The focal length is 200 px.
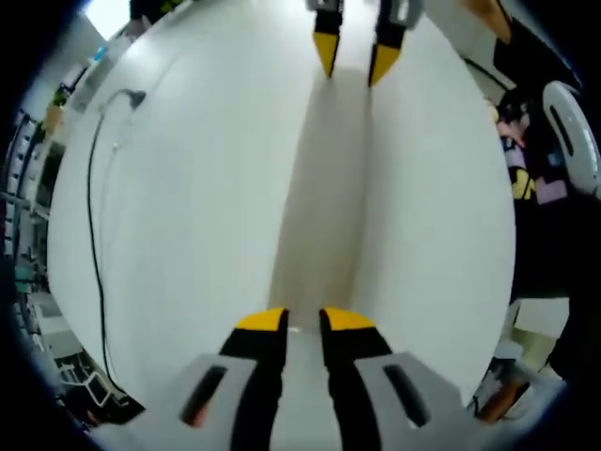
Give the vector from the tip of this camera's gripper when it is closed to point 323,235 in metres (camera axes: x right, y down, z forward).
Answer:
(0.014, -0.043, 0.003)

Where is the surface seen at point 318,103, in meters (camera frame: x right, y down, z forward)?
(0.011, -0.105, 0.150)

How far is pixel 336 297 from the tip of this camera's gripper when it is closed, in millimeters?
23

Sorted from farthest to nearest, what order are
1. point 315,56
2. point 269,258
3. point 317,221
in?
point 315,56, point 269,258, point 317,221

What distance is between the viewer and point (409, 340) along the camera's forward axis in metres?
0.138

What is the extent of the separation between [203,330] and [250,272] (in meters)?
0.079

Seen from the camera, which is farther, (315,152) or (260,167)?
(260,167)

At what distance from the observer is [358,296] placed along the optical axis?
14.7 centimetres

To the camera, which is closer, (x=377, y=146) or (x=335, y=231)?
(x=335, y=231)

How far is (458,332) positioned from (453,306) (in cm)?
3.5

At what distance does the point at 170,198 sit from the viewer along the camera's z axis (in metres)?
0.166

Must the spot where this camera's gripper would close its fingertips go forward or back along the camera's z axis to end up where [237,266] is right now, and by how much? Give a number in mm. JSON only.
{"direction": "forward", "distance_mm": 30}

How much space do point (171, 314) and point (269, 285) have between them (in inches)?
4.51

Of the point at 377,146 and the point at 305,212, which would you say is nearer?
the point at 305,212

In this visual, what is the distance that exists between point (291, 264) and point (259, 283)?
0.145 feet

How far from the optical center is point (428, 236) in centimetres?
15.0

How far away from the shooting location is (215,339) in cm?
14.5

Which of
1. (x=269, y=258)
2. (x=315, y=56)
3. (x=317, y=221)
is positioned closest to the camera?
(x=317, y=221)

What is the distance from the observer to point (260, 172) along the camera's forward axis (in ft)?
0.541

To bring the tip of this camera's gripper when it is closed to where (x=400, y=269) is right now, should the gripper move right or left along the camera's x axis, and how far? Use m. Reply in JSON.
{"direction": "right", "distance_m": 0.081}

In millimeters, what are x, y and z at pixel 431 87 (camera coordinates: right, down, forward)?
(167, -181, 175)

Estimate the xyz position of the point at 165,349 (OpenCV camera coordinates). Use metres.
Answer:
(-0.156, 0.140, 0.143)

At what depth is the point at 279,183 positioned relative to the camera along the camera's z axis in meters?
0.162

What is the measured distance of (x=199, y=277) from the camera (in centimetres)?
15.4

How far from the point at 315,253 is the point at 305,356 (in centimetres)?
9.6

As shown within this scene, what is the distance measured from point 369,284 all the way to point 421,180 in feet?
0.345

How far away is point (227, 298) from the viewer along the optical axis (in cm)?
15.0
